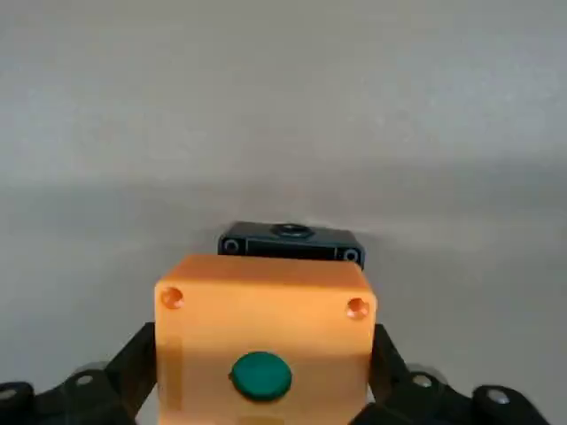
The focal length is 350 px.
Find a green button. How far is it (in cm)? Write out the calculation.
Location: (260, 373)
Endpoints: (229, 376), (291, 376)
Span in the image = 291 - 229 = 62 px
True span ≈ 2.2 cm
Depth = focal length · true span / span in the image = 350 · 2.2 / 62 = 12.4 cm
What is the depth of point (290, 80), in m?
0.178
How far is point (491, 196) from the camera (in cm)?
18.5
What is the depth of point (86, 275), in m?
0.200
